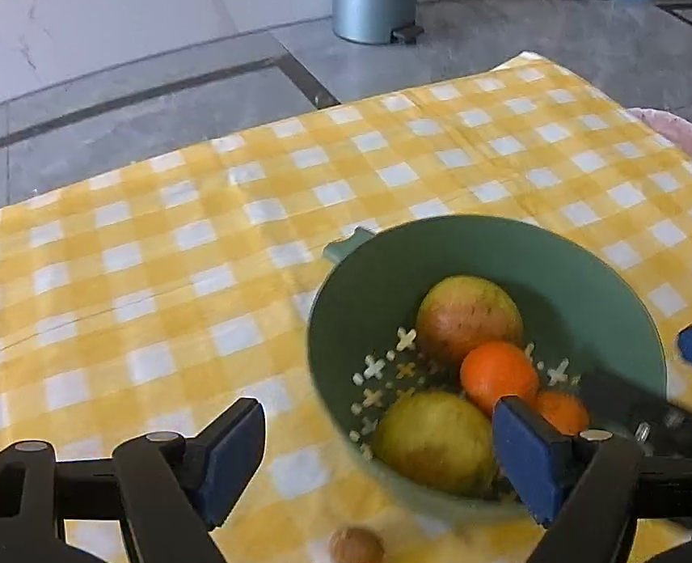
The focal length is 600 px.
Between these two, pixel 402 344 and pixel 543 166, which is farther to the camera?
pixel 543 166

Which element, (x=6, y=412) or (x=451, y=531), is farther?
(x=6, y=412)

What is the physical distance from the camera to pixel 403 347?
1.299 feet

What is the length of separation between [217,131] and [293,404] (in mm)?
1064

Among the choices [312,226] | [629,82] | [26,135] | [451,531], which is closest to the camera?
[451,531]

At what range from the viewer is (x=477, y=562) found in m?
0.296

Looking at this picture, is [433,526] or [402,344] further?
[402,344]

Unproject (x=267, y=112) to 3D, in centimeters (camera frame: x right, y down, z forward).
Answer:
(-18.4, -39.1, 136.4)

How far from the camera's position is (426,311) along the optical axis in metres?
0.359

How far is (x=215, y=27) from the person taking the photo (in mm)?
1596

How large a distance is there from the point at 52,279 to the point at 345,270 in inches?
9.90

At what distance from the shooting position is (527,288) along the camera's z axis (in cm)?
38.2

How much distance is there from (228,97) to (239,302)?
111.1cm

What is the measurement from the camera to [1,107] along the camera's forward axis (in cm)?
141.2

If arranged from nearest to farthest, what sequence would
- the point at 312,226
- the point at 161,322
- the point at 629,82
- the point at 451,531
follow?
the point at 451,531, the point at 161,322, the point at 312,226, the point at 629,82

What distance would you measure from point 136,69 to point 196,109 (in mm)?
316

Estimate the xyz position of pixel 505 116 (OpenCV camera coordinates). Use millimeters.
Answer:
(166, -172, 599)

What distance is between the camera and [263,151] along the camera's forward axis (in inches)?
21.59

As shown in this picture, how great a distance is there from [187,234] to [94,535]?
250mm

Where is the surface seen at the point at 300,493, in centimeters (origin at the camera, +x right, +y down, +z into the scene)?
(-2.7, 11.9, 32.7)

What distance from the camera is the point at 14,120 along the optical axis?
53.75 inches

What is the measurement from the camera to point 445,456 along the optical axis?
0.283m

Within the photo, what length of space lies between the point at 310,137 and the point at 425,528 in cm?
38.0
